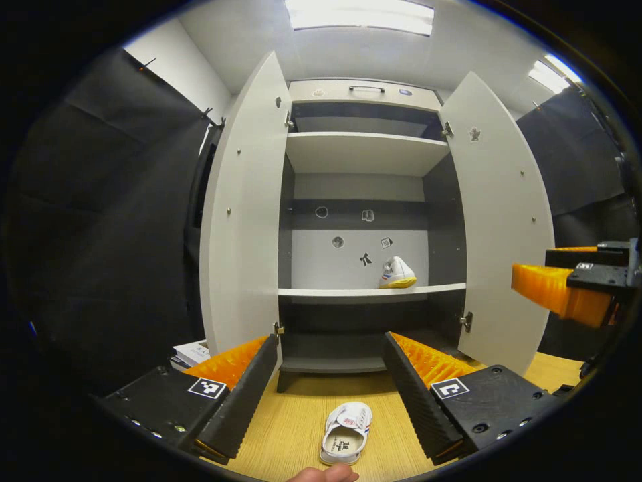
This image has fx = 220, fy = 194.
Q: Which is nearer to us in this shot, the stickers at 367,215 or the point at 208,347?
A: point at 208,347
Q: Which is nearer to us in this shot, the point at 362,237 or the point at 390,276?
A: point at 390,276
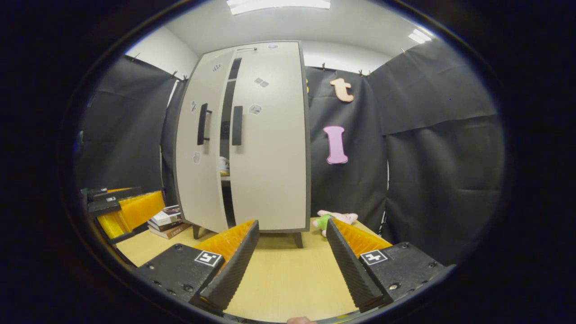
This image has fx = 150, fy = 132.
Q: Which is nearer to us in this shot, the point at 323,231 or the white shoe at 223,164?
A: white shoe at 223,164
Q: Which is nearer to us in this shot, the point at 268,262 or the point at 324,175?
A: point at 268,262
